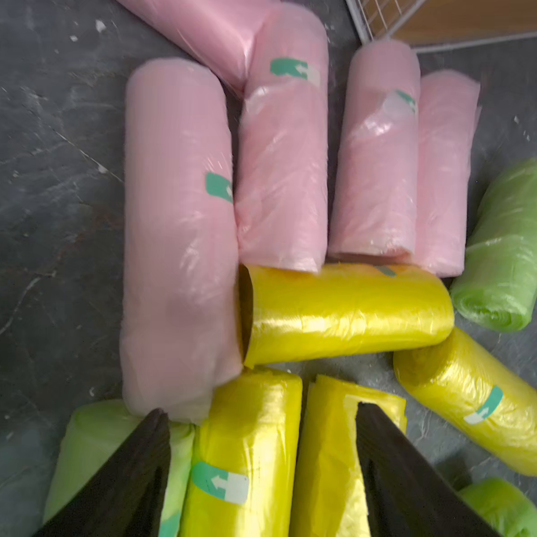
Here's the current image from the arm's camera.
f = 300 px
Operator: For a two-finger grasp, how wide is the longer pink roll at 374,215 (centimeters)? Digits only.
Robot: 4.7
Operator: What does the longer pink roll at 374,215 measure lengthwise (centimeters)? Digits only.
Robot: 13.8
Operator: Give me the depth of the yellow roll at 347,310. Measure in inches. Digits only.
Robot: 5.9
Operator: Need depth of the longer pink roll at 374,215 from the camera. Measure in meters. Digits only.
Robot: 0.172
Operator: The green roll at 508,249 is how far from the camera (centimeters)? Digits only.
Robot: 21.8
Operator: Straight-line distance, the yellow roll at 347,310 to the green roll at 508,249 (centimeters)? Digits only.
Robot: 15.6
